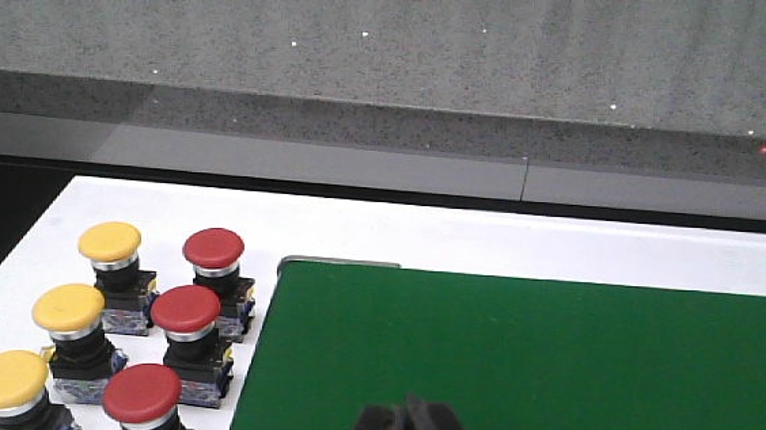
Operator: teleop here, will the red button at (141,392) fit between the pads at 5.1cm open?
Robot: yes
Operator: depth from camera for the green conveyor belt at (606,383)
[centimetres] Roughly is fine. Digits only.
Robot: 37
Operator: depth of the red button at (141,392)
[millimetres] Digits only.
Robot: 341
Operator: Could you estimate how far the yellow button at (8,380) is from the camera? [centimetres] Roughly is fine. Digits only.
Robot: 34
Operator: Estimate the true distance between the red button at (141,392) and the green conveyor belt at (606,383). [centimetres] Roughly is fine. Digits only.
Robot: 25
